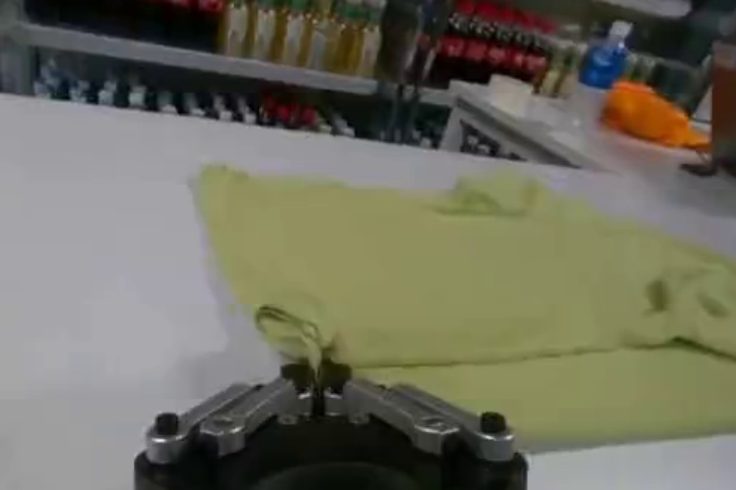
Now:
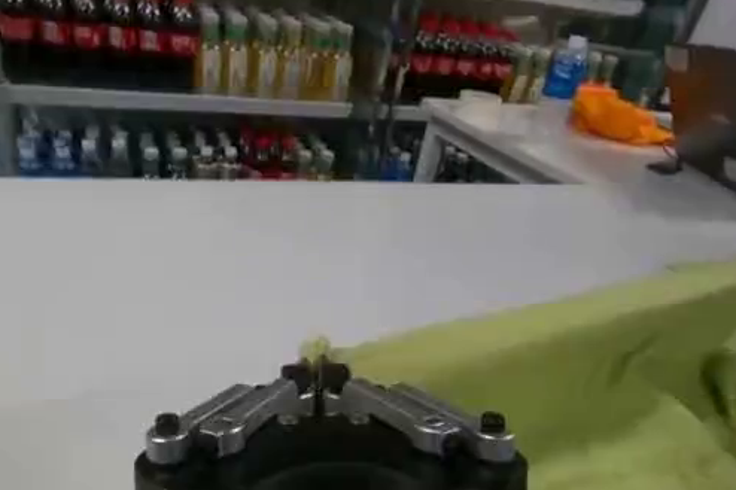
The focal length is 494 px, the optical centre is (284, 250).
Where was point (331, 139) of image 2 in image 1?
[352, 118]
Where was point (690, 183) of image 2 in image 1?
[725, 187]
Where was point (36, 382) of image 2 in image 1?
[26, 283]
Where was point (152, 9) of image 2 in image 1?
out of view
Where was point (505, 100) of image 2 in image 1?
[536, 91]
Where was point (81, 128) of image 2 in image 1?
[99, 82]
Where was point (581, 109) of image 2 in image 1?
[616, 105]
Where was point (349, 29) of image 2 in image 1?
[381, 2]
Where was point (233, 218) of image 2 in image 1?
[250, 159]
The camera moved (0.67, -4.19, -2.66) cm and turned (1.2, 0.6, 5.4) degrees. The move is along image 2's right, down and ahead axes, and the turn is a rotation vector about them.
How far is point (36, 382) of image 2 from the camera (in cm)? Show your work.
Match in image 1: (26, 283)
Lens distortion: small
Without the rotation = (26, 283) rotated by (-1.2, -0.6, -5.4) degrees = (24, 318)
Disparity in y = 318 - 382 = -64 px
Pixels from centre = 318 - 250 = 68 px
Depth = (focal length * move down - pixels from centre * move ahead) / disparity = (494 * (-4.19) - 68 * (-2.66)) / (-64) = (-2069.86 - (-180.88)) / (-64) = -1888.98 / (-64) = 29.5 cm
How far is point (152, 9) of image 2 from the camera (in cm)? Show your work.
Match in image 1: out of view, so can't triangulate
Depth by eye: about 113.0 cm
